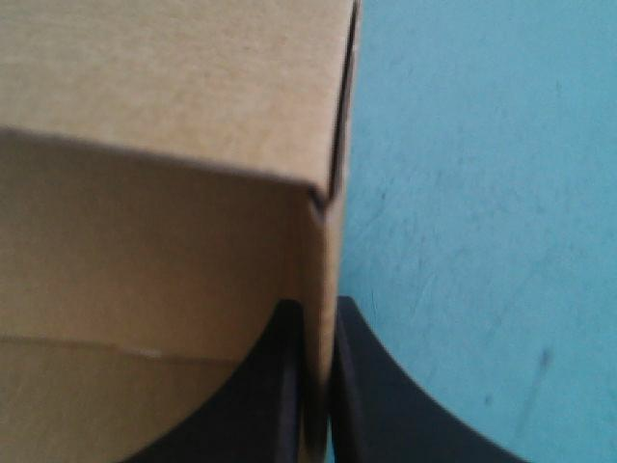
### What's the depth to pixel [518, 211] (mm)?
255 millimeters

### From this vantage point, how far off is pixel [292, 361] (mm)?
89 millimeters

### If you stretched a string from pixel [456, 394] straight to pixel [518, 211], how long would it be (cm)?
10.0 centimeters

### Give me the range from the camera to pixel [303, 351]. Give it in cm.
9.7 centimeters

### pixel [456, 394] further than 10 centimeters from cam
Yes

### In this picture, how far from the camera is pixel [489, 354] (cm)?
24.8 centimeters

